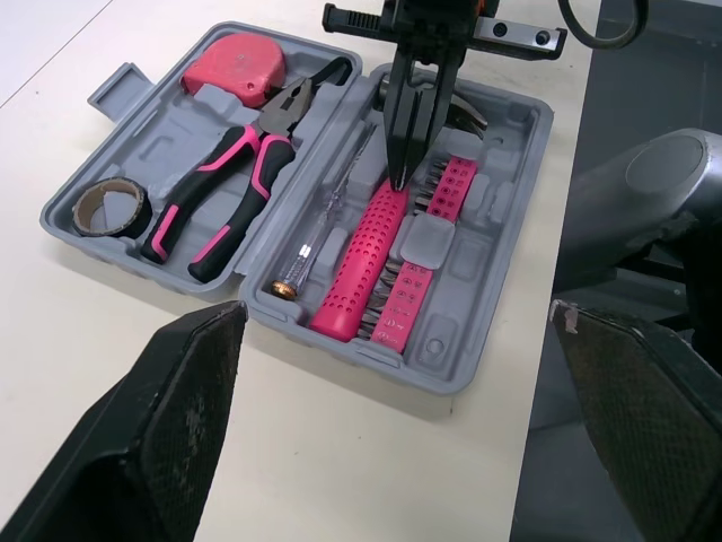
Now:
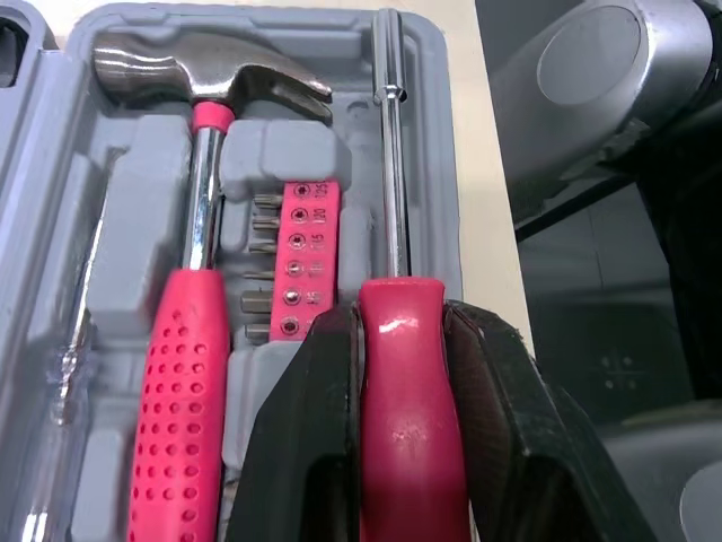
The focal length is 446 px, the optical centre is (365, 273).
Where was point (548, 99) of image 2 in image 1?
[629, 186]
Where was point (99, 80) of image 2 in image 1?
[378, 93]
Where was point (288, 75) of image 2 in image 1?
[468, 111]
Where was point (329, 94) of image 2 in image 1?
[485, 126]
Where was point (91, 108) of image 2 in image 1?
[371, 104]
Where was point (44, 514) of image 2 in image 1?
[309, 247]
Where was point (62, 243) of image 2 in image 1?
[346, 151]
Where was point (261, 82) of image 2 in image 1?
[452, 114]
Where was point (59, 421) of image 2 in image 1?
[324, 217]
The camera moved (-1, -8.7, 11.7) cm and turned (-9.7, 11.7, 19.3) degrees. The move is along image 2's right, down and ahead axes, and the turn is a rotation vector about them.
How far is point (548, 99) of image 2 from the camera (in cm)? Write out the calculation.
In image 1: (629, 186)
Lens distortion: small
With the camera's turn undone = (629, 186) rotated by (9.7, -11.7, -19.3) degrees = (478, 49)
Parallax in x = 478 - 548 = -70 px
Pixels from centre = 478 - 365 = 113 px
Depth = (focal length * move right - pixels from centre * move ahead) / parallax = (446 * (-1) - 113 * 11.7) / (-70) = (-446 - 1322.1) / (-70) = -1768.1 / (-70) = 25.3 cm
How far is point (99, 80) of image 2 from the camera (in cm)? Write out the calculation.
In image 1: (378, 93)
Lens distortion: small
With the camera's turn undone = (378, 93) rotated by (9.7, -11.7, -19.3) degrees = (203, 15)
Parallax in x = 203 - 99 = 104 px
Pixels from centre = 203 - 365 = -162 px
Depth = (focal length * move right - pixels from centre * move ahead) / parallax = (446 * (-1) - (-162) * 11.7) / 104 = (-446 - (-1895.4)) / 104 = 1449.4 / 104 = 13.9 cm
